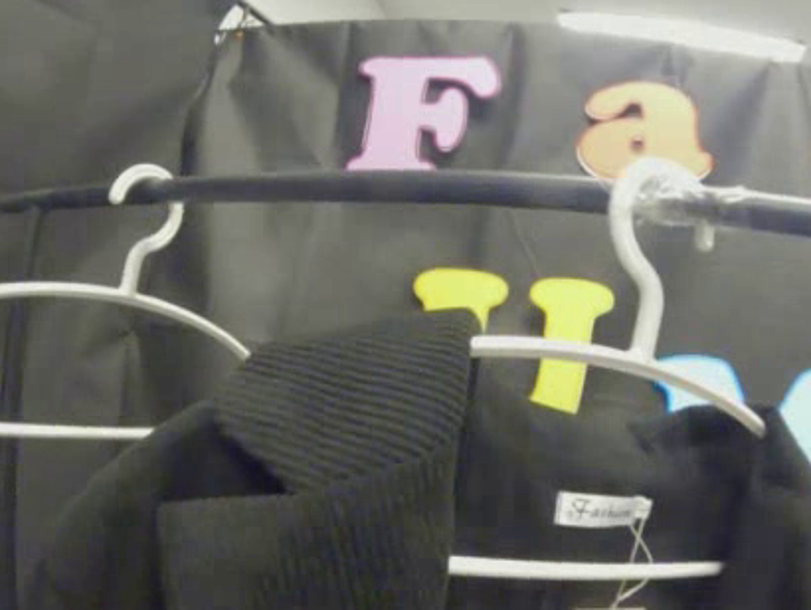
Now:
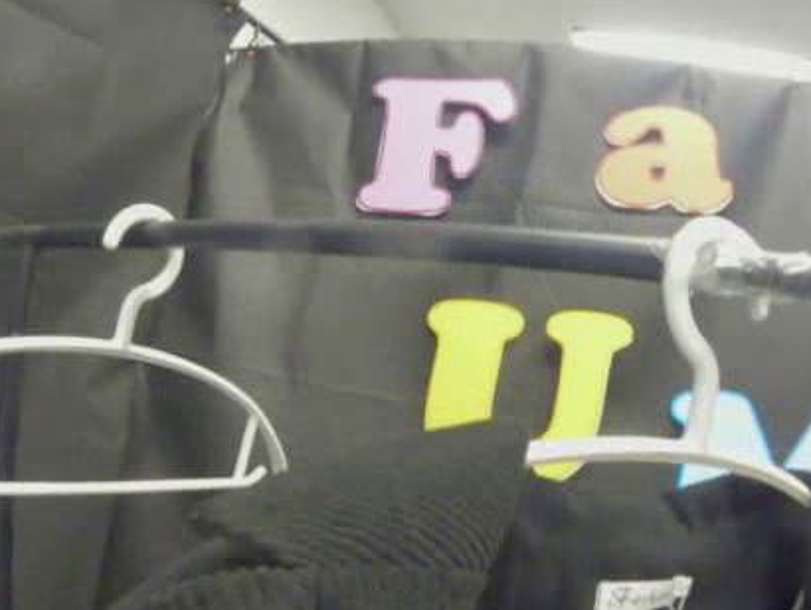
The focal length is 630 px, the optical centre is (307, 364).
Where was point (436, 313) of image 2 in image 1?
[421, 282]
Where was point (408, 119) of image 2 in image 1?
[393, 96]
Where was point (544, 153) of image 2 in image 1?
[527, 127]
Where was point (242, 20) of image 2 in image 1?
[231, 3]
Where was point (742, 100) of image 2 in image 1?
[722, 76]
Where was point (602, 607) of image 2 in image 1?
[562, 515]
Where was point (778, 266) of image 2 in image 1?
[716, 197]
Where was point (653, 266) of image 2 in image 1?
[601, 199]
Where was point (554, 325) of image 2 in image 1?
[538, 292]
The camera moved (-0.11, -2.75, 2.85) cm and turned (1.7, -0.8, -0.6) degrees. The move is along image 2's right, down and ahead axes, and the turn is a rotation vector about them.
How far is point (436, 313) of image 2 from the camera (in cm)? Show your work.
In image 1: (421, 282)
Lens distortion: too large to triangulate
Estimated depth ≈ 97.5 cm
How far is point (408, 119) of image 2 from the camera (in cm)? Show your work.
In image 1: (393, 96)
Lens distortion: too large to triangulate
Estimated depth ≈ 106.3 cm
